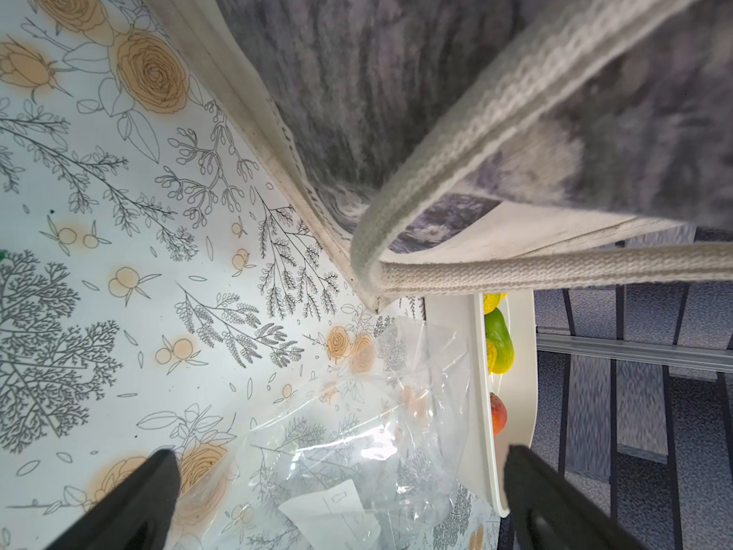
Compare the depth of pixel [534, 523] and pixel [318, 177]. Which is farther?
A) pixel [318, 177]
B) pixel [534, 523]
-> A) pixel [318, 177]
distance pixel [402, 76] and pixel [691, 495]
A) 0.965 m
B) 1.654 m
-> A) 0.965 m
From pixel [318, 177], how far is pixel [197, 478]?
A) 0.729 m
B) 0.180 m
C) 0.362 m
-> B) 0.180 m
